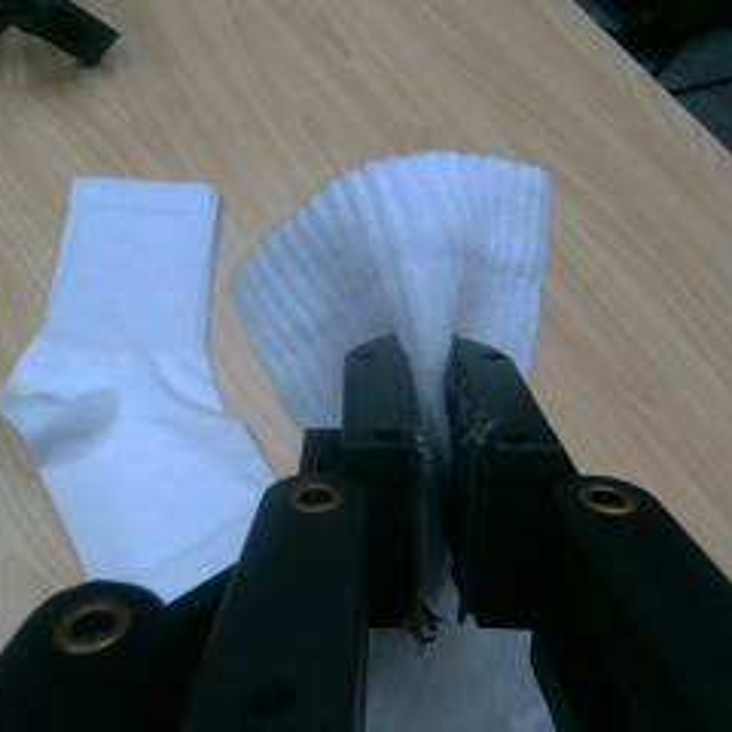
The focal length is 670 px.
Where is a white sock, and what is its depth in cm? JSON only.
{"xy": [157, 474], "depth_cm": 26.9}
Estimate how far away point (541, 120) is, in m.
0.42
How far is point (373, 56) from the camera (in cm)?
42.0
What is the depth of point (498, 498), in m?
0.08
